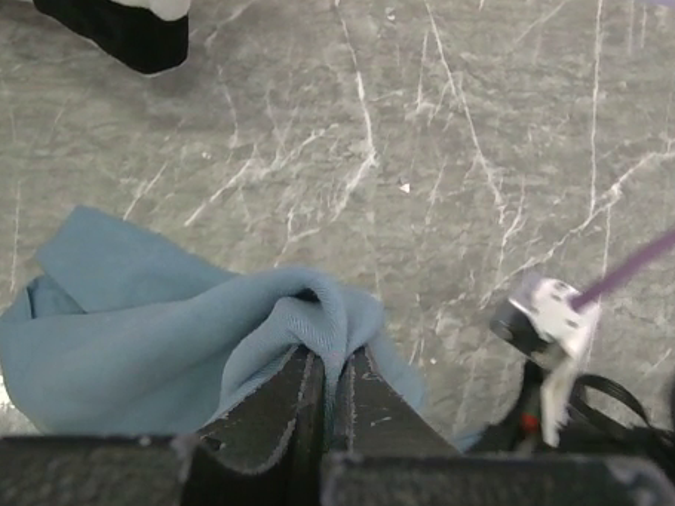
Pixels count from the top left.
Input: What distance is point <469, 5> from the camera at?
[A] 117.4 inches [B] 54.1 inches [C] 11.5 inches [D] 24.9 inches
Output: [D]
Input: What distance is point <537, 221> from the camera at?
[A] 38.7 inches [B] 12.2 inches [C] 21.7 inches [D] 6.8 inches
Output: [C]
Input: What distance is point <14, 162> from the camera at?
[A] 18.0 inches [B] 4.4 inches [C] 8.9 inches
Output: [A]
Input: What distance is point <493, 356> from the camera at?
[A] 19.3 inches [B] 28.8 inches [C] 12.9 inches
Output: [A]
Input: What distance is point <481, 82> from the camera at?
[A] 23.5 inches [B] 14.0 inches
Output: [A]
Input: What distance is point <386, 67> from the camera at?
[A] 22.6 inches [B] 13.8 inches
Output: [A]
